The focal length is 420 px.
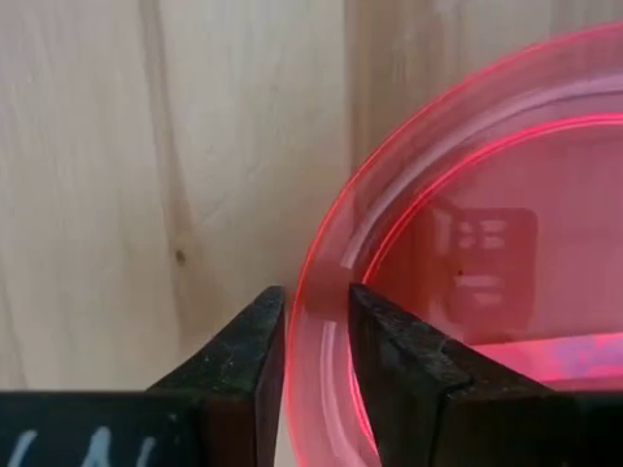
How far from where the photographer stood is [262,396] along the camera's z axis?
65 millimetres

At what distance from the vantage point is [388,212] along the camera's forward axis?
4.01 inches

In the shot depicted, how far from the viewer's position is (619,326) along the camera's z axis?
111mm

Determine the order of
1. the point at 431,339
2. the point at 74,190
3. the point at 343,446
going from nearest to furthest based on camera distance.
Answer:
the point at 431,339 < the point at 74,190 < the point at 343,446

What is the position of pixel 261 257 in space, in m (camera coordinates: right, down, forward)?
(-0.012, 0.006, 0.101)

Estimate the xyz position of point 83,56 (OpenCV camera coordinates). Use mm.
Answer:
(-51, -40, 90)

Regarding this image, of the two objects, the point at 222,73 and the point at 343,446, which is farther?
the point at 343,446

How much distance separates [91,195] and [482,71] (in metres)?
0.093

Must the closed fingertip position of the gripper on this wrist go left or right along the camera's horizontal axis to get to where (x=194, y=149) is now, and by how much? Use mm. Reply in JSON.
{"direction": "left", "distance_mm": 29}

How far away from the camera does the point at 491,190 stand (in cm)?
10.3

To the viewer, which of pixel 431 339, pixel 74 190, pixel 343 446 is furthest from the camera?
pixel 343 446

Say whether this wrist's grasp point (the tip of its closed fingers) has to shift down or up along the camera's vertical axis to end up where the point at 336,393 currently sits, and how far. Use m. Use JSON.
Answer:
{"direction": "down", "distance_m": 0.023}

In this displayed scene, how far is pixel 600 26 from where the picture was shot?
0.094 meters

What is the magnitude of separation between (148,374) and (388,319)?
0.217 ft

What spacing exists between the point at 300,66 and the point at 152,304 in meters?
0.067

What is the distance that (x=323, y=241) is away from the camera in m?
0.102

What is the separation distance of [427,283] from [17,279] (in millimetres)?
103

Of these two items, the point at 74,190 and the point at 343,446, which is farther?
the point at 343,446

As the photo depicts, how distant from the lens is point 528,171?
102 millimetres

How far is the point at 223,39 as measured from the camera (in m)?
0.091

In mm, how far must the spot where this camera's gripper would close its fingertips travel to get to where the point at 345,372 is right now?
18

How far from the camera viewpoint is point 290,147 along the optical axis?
0.314 ft

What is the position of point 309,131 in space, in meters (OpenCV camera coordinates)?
(-0.001, -0.023, 0.095)

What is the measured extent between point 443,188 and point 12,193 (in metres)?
0.103

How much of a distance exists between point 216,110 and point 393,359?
2.53 inches

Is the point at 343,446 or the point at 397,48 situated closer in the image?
the point at 397,48

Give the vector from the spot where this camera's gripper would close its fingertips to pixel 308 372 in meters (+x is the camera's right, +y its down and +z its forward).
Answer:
(-0.003, 0.017, 0.001)
